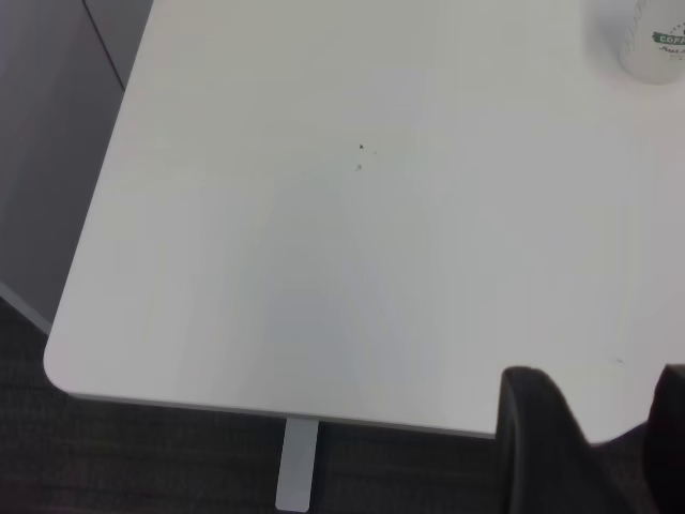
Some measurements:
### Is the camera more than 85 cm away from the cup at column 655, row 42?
No

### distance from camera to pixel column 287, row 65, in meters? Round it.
0.61 m

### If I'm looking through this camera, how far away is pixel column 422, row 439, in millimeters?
1322 mm

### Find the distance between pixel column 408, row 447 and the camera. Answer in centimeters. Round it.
132 cm

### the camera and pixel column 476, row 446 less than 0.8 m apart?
No

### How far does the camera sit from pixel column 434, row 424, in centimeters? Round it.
46 cm

